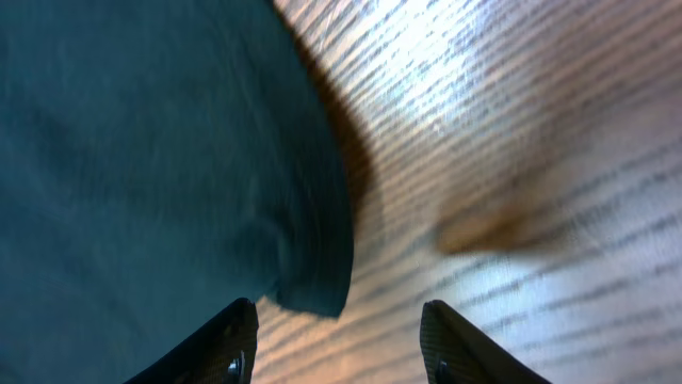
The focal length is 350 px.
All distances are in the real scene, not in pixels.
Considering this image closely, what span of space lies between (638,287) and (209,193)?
14.0 centimetres

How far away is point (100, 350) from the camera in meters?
0.212

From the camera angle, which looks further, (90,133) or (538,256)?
(90,133)

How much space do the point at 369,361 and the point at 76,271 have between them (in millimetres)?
166

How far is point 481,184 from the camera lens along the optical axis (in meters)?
0.098

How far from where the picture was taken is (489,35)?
3.34 inches

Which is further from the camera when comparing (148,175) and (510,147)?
(148,175)

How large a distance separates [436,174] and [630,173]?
46 mm

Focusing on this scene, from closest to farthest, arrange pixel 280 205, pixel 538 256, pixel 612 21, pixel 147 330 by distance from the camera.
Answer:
1. pixel 612 21
2. pixel 538 256
3. pixel 280 205
4. pixel 147 330

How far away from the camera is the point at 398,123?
10.2 centimetres

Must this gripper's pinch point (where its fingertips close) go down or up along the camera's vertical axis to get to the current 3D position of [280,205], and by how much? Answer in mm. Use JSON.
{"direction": "up", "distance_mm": 30}

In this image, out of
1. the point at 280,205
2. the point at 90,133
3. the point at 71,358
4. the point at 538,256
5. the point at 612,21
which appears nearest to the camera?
the point at 612,21

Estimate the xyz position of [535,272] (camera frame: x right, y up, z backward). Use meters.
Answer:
(0.058, -0.024, -0.101)

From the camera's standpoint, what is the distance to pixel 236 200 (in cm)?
13.0

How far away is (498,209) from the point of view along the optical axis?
9.9 centimetres

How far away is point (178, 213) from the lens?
0.474ft

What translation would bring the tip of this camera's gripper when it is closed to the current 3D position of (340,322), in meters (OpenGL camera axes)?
(0.001, -0.018, -0.045)

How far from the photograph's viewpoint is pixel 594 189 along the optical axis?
0.088 meters

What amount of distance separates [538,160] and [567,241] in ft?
0.081

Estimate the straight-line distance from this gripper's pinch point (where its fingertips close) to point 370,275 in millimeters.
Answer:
33

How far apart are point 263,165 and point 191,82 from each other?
38 mm

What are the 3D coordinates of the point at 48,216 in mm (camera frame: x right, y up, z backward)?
(-151, -13, -178)

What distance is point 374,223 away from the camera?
0.383ft

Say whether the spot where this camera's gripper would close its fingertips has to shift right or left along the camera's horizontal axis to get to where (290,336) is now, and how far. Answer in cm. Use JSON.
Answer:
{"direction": "left", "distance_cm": 2.1}

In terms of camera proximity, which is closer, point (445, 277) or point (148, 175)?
point (445, 277)

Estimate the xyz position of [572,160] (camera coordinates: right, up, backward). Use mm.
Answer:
(60, 8, -87)
